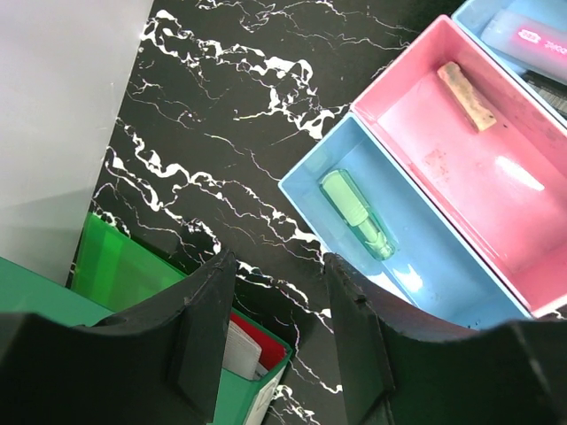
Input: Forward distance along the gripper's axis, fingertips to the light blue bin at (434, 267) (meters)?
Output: 0.068
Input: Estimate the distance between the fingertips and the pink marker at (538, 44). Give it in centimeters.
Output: 22.6
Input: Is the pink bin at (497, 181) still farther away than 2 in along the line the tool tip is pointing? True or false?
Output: true
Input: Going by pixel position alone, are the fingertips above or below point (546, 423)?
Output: above
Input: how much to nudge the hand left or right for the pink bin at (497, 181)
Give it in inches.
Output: 6.3 right
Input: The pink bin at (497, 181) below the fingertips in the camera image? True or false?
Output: false
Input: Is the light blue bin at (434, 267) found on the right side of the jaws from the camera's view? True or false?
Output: true
